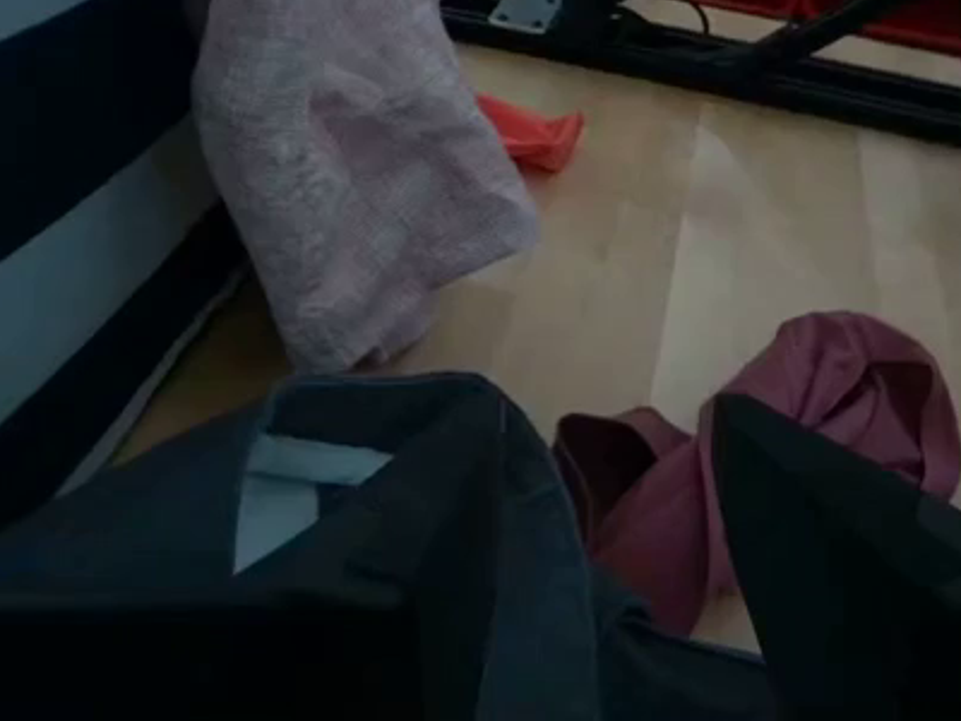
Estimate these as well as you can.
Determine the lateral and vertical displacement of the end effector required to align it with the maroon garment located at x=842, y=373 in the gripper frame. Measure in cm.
12.9 cm right, 10.3 cm down

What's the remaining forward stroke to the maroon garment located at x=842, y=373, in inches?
9.2 in

